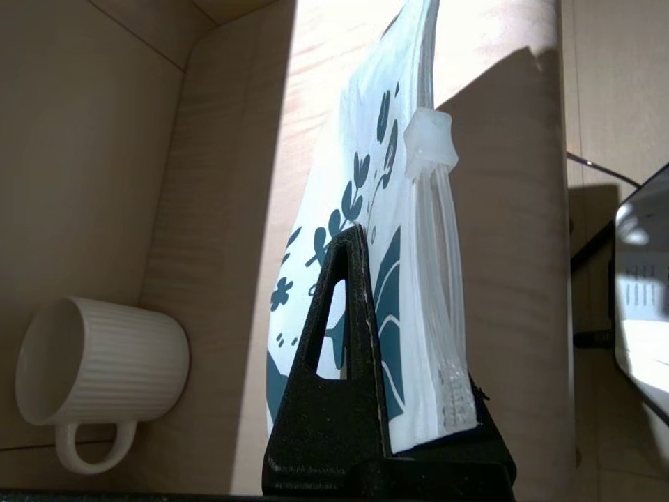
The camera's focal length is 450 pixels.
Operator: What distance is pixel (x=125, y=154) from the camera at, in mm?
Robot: 431 millimetres
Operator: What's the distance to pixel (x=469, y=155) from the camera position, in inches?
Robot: 11.6 inches
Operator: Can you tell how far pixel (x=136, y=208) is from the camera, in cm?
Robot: 43.8 centimetres
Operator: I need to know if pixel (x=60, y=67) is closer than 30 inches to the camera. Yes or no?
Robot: yes
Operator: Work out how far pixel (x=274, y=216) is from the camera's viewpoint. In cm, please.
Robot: 36.9 centimetres
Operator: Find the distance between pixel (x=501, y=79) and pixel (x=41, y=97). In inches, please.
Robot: 14.1 inches
